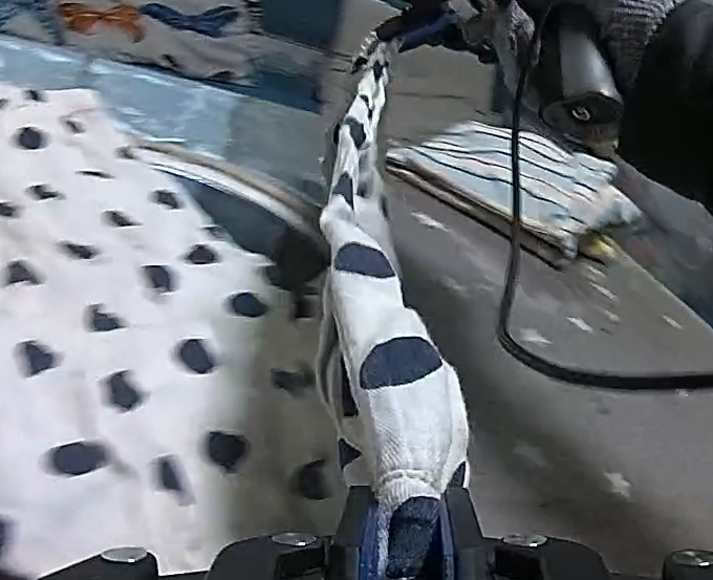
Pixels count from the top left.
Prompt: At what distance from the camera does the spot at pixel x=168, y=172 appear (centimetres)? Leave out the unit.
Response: 51.2

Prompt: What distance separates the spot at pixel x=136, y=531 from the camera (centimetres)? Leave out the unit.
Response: 22.1

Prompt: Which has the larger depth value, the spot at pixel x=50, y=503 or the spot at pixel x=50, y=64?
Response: spot at pixel x=50, y=64

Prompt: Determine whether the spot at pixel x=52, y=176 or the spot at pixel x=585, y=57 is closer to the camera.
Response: spot at pixel x=585, y=57

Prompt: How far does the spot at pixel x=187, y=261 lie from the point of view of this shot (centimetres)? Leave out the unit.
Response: 41.5

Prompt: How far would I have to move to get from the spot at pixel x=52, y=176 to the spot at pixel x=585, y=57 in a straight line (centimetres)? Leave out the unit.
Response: 30.3

